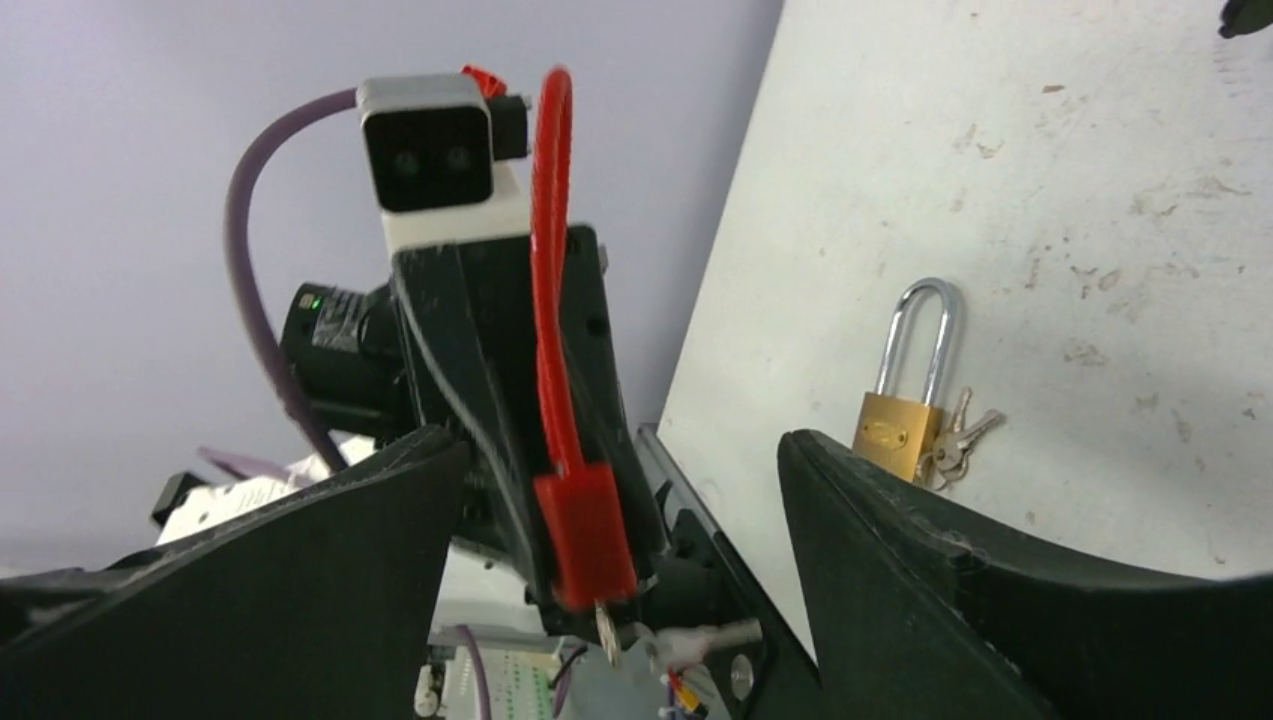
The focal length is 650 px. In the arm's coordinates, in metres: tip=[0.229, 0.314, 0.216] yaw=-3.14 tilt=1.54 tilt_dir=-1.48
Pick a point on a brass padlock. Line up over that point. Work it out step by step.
Brass padlock: at (899, 423)
Going straight down, the gripper lands at: (1240, 543)
Offset right in the picture ≈ -0.117 m
Offset up in the picture ≈ 0.103 m
Picture right, in the arm's axes = (cos(yaw), sin(yaw)) = (cos(-3.14), sin(-3.14)) = (-1.000, -0.002)
Picture up, in the arm's axes = (-sin(yaw), cos(yaw)) = (0.002, -1.000)
Move = offset right · picture right + offset up · picture up = -0.117 · (-1.000, -0.002) + 0.103 · (0.002, -1.000) = (0.117, -0.103) m
Target = tip + move = (0.229, 0.314) + (0.117, -0.103) = (0.346, 0.211) m
Length of the move = √(0.117² + (-0.103)²) = 0.156 m
Lined up already (within 0.02 m)? 0.156 ≥ 0.02, so no
